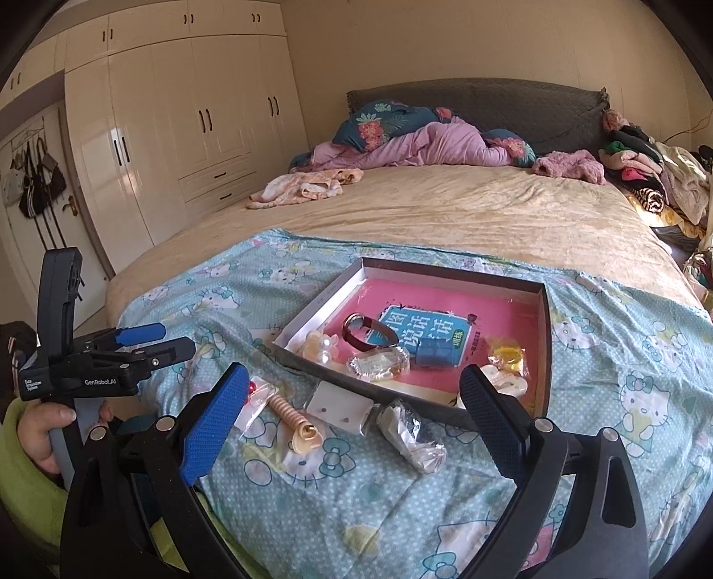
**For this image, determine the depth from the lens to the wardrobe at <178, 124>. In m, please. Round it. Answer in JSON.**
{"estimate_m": 1.54}

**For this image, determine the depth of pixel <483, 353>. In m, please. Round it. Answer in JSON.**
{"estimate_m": 0.29}

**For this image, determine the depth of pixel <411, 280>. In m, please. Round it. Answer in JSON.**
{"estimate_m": 0.43}

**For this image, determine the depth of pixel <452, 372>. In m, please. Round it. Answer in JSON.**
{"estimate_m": 0.28}

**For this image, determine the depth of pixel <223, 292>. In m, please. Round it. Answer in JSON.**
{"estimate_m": 0.51}

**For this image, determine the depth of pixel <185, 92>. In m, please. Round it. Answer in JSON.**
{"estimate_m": 1.46}

